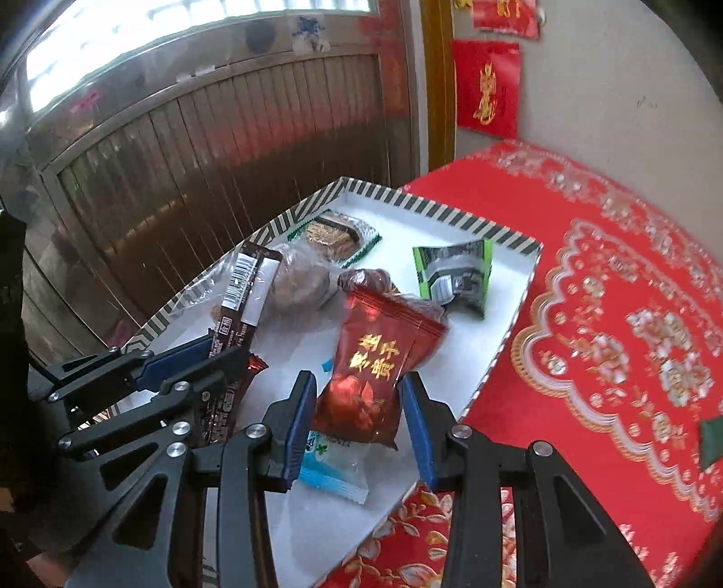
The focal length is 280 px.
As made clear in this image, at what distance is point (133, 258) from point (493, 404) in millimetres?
467

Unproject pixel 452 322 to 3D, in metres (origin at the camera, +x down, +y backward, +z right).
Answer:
(0.012, -0.195, 0.068)

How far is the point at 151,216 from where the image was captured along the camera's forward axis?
305mm

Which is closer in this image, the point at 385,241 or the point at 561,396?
the point at 561,396

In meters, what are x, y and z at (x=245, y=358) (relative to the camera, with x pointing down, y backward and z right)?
(0.029, -0.140, -0.061)

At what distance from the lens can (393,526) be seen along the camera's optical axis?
11.5cm

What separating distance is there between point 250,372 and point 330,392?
0.056 meters

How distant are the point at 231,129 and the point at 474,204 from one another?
1.178 ft

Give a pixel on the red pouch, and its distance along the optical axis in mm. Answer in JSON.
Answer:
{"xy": [375, 367], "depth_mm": 125}

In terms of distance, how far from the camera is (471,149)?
0.612 m

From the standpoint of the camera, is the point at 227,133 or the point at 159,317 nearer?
the point at 159,317

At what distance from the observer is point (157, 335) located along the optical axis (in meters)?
0.194

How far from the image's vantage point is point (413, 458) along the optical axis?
0.137m

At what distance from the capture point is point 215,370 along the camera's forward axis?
0.121 metres

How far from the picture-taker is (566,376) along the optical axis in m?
0.153

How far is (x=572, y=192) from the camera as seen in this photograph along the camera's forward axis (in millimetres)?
320

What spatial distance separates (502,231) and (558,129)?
0.498 meters

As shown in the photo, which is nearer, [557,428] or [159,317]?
[557,428]
